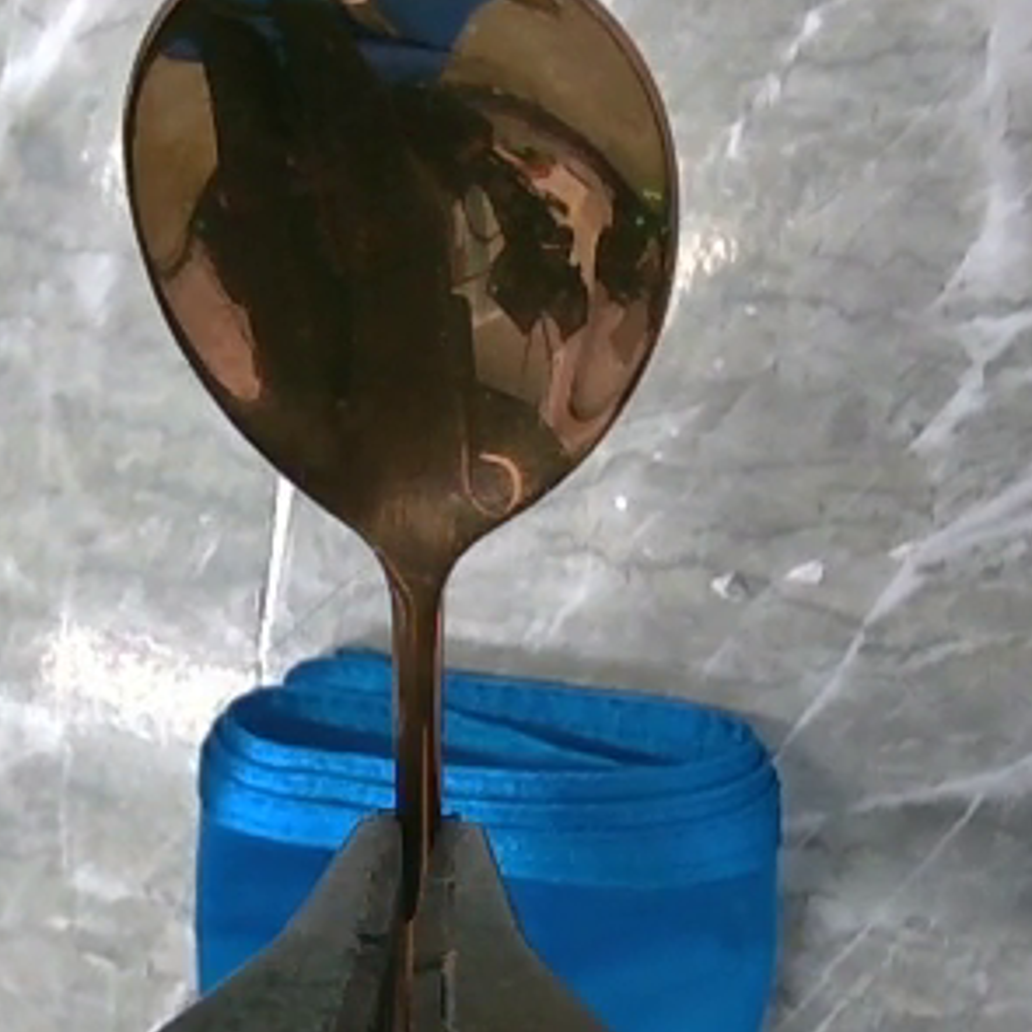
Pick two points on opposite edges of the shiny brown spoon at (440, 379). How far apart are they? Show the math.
Physical size ~ 3.6 cm
Endpoints: (265, 450), (671, 288)
Size in the image = sqrt((671 - 265)**2 + (450 - 288)**2) = 437 px
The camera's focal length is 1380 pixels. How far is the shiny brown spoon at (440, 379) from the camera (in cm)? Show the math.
Distance from the camera = focal length * physical size / size in the image = 1380 * 3.6 / 437 = 11.4 cm
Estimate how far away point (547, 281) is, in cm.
11.2
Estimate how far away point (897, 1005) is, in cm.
19.9
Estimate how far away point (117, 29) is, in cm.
20.5
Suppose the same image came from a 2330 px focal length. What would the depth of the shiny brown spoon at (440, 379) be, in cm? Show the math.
Distance from the camera = focal length * physical size / size in the image = 2330 * 3.6 / 437 = 19.2 cm
